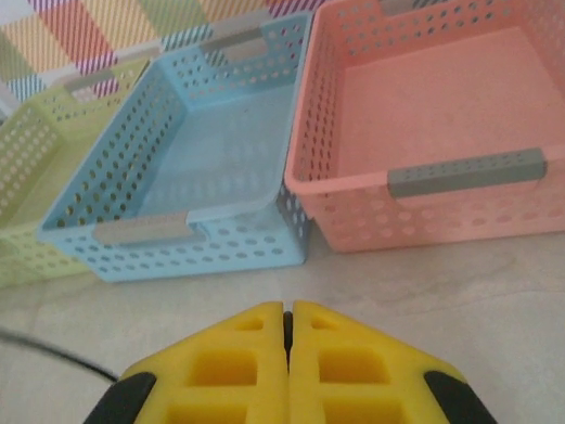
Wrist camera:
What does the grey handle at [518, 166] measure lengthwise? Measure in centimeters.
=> approx. 7.9 cm
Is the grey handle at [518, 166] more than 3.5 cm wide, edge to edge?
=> no
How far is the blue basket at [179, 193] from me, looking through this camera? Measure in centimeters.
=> approx. 44.4 cm
